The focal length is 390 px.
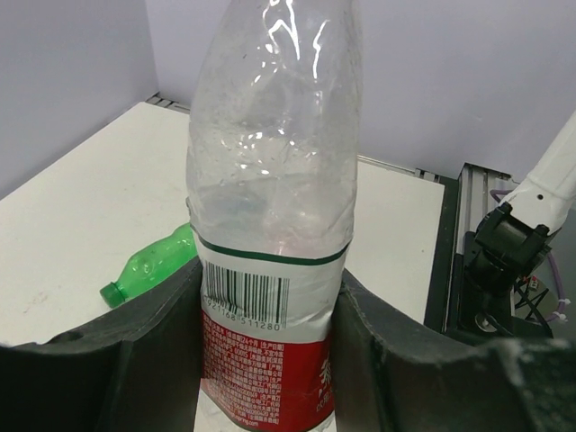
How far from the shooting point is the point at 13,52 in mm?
594

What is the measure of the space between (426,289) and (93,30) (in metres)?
0.745

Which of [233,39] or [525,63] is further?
[525,63]

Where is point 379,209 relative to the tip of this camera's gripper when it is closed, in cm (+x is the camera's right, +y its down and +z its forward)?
(17.1, -3.1, 55.1)

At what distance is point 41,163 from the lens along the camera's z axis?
2.316 ft

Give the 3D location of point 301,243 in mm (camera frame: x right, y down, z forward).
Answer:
(3, 7, 95)

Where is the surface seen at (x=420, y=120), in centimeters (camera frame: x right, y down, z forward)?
(26.5, -19.1, 78.2)

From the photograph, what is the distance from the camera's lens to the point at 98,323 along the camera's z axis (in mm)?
84

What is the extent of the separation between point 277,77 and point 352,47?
0.067 feet

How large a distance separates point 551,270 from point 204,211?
69.4cm

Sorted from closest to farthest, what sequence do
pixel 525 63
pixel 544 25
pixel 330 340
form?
pixel 330 340 < pixel 544 25 < pixel 525 63

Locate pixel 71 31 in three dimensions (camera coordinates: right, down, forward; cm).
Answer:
(-38.3, -32.5, 67.9)

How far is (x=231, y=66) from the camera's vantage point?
9.2cm

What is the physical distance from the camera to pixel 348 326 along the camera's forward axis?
0.092 meters

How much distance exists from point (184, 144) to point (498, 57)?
59.7cm

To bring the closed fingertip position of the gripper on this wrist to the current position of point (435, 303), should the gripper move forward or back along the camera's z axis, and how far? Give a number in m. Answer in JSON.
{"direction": "forward", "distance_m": 0.414}

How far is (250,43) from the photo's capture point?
0.090 metres

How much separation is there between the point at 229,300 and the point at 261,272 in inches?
0.53

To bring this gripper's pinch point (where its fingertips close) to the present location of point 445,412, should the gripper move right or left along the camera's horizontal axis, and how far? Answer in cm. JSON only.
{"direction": "right", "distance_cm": 2.7}

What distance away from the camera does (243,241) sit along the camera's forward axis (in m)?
0.096

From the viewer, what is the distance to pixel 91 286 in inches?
21.11

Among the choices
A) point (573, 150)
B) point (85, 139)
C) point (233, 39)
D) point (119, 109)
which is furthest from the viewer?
point (119, 109)

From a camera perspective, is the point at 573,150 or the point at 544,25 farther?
the point at 544,25

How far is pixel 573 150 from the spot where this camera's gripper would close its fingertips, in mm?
427

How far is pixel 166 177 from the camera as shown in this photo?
0.719m

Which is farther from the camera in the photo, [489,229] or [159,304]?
[489,229]

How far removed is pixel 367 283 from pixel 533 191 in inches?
9.62
